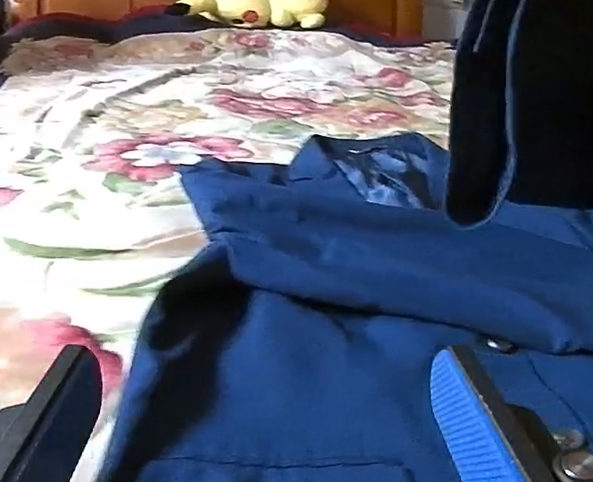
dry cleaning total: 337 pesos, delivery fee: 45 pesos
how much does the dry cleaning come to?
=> 337 pesos
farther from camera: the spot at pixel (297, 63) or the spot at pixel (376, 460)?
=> The spot at pixel (297, 63).
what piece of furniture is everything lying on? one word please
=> bed
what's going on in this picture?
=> a gripper is reaching over a blue garment with metal buttons that's lying on a flowery bedspread, with a yellow plush toy in the background.
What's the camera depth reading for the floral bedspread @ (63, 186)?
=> Somewhere near 56.1 cm.
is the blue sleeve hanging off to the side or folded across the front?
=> folded across the front
